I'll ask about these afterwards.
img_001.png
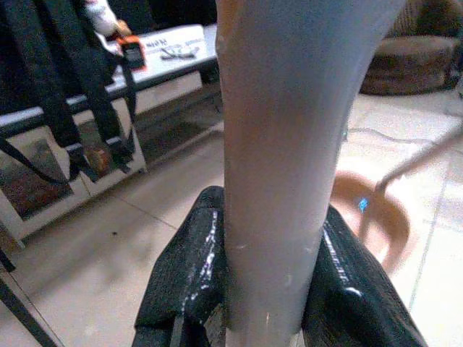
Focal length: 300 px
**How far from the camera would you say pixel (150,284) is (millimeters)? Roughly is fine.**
It's about 66 mm away.

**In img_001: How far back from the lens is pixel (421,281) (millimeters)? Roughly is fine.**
Around 862 mm.

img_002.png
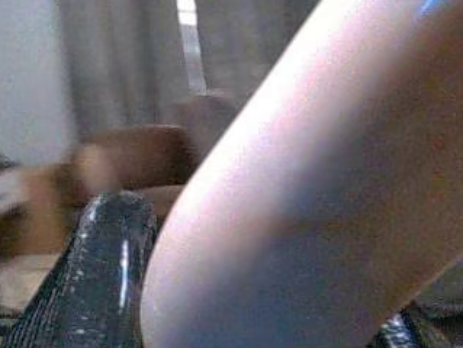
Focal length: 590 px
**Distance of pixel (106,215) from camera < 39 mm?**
no

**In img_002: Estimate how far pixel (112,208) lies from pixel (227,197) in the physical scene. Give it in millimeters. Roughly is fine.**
25 mm or so.

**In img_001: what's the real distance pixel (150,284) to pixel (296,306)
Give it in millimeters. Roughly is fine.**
My estimate is 33 mm.

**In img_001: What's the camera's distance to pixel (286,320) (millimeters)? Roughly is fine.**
Estimated at 68 mm.

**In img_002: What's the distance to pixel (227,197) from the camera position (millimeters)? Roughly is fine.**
60 mm.

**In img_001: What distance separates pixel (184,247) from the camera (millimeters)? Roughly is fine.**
62 mm from the camera.

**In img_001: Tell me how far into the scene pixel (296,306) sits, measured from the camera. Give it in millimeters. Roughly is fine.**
The depth is 67 mm.

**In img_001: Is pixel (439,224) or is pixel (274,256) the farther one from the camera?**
Pixel (439,224) is farther.

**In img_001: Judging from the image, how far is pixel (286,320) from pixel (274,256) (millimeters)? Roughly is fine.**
Roughly 21 mm in a straight line.

